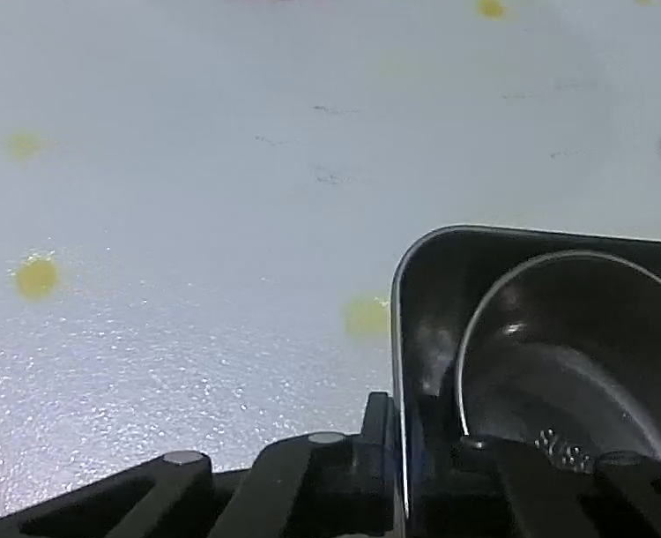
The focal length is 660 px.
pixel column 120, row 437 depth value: 181mm
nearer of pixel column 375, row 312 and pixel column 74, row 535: pixel column 74, row 535
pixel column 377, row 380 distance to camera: 197mm
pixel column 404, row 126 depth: 239mm
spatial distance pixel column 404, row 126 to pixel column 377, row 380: 97mm
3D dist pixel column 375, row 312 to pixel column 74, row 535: 139mm
